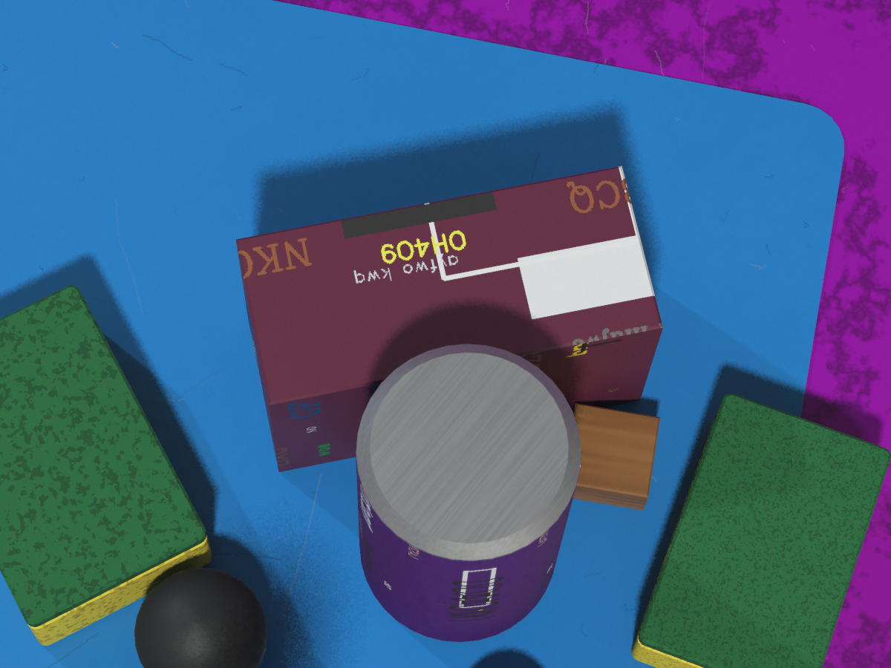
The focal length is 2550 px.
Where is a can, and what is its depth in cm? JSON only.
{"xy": [464, 490], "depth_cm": 73.9}
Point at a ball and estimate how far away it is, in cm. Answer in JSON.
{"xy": [200, 623], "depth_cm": 80.5}
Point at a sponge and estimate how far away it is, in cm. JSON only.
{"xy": [762, 543], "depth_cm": 83.0}
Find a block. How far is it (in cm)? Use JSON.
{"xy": [615, 456], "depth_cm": 85.2}
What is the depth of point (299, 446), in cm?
84.2
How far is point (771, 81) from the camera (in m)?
0.919
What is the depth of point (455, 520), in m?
0.736
